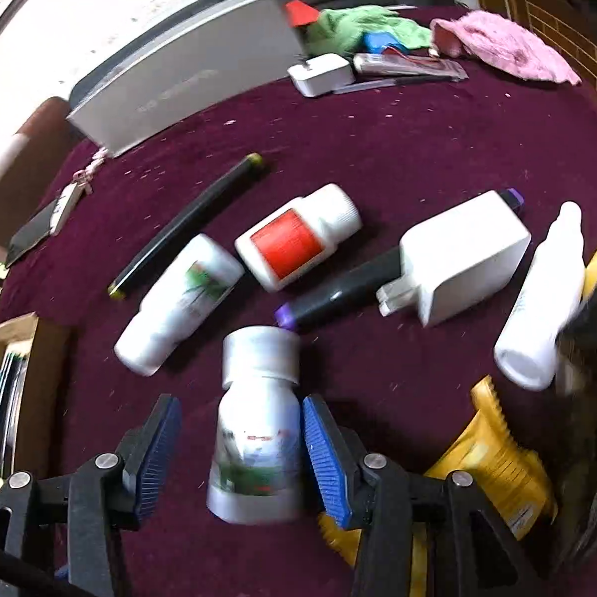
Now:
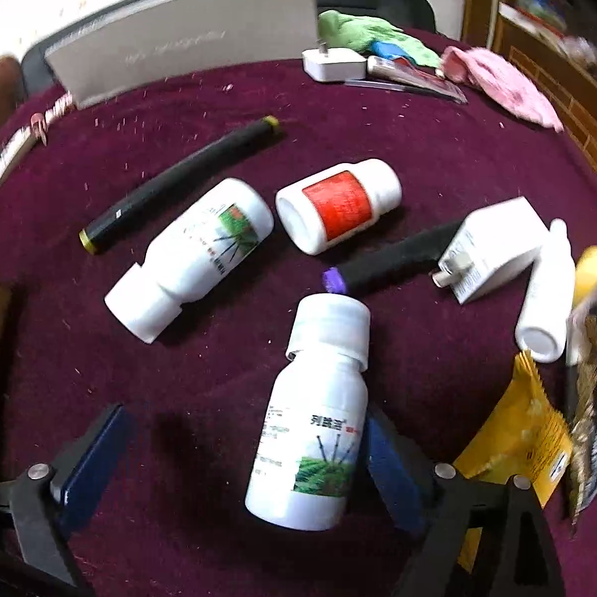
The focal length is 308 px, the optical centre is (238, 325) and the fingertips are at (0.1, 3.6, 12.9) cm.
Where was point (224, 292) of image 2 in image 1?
[209, 329]
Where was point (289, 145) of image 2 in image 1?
[274, 178]
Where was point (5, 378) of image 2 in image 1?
[64, 398]
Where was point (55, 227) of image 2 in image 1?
[97, 274]
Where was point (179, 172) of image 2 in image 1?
[178, 224]
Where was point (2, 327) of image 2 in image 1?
[63, 357]
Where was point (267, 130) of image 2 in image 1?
[249, 169]
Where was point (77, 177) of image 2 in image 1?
[112, 227]
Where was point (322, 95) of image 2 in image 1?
[312, 111]
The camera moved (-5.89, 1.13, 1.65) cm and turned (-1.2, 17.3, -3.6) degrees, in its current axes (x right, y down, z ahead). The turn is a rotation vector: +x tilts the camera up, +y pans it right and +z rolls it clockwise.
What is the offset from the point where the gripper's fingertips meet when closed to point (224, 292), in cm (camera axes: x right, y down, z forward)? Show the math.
Same point in image 1: (209, 329)
Lens distortion: small
With the camera's turn undone = (209, 329) rotated by (1.2, -17.3, 3.6) degrees = (109, 317)
Disparity in x = 109 - 224 = -115 px
Pixels from centre = 109 - 238 = -129 px
Depth = (focal length · move right - pixels from centre · move ahead) / disparity = (308 · (-5.89) - (-129) · 1.65) / (-115) = (-1814.12 - (-212.85)) / (-115) = -1601.27 / (-115) = 13.9 cm
Right of the camera = (x - centre x) · depth / focal length = (224 - 238) · 13.9 / 308 = -0.6 cm
Down from the camera = (y - centre y) · depth / focal length = (292 - 325) · 13.9 / 308 = -1.5 cm
From the fingertips = (right, down, depth) - fingertips = (-0.6, -1.5, 13.9) - (0.1, 3.6, 12.9) = (-0.7, -5.1, 1.0) cm
Would closing now pinch that exact spot? no
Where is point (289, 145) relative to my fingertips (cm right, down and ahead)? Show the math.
Same point in image 1: (274, 178)
Lens distortion: large, but it has little effect on this depth
With the camera's turn undone = (274, 178) rotated by (1.2, -17.3, 3.6) degrees = (190, 169)
Disparity in x = 190 - 289 = -99 px
Pixels from centre = 190 - 238 = -48 px
Depth = (focal length · move right - pixels from centre · move ahead) / disparity = (308 · (-5.89) - (-48) · 1.65) / (-99) = (-1814.12 - (-79.2)) / (-99) = -1734.92 / (-99) = 17.5 cm
Right of the camera ≈ 3.4 cm
Down from the camera ≈ -11.8 cm
From the fingertips = (right, down, depth) - fingertips = (3.4, -11.8, 17.5) - (0.1, 3.6, 12.9) = (3.3, -15.4, 4.6) cm
Would closing now pinch that exact spot? no
